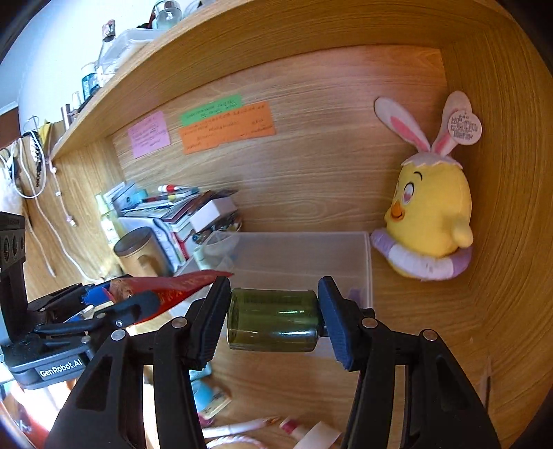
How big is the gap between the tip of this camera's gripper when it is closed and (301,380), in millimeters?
153

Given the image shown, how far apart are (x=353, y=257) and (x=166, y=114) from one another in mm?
472

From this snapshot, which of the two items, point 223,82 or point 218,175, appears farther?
point 218,175

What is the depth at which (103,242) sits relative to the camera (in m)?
0.45

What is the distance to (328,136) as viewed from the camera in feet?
1.08

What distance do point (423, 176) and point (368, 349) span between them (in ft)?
0.79

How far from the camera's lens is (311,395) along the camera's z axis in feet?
0.58

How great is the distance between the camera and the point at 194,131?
1.285 ft

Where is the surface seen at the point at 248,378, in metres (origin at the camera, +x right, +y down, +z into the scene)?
(-0.029, 0.178, 0.208)

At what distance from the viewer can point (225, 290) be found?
0.10 metres

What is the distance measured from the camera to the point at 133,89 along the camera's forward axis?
18.6 cm

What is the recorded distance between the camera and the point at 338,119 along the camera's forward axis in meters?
0.31

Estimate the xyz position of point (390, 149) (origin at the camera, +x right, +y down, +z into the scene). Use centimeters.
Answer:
(20.0, -13.5, 30.5)

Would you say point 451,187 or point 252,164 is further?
point 252,164

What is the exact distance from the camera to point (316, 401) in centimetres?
16.8

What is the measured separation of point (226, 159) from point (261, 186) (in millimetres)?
91

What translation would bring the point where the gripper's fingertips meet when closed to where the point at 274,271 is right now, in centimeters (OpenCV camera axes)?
(0.2, 3.8, 23.6)

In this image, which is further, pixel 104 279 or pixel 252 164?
pixel 104 279

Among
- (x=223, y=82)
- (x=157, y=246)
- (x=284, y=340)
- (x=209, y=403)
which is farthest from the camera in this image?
(x=157, y=246)

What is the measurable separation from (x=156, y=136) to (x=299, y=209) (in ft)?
1.23

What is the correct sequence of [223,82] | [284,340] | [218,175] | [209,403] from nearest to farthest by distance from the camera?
[284,340] → [209,403] → [223,82] → [218,175]

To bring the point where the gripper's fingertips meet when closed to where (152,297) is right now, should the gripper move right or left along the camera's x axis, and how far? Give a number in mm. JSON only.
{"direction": "left", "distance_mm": 89}

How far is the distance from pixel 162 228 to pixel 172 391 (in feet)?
1.30

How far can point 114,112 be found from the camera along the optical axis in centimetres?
24.3

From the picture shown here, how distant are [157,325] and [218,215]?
0.23 m

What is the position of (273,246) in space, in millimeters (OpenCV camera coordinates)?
(2, 28, 346)

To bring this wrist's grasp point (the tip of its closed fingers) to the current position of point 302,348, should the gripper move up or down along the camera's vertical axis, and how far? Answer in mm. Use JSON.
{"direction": "down", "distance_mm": 29}
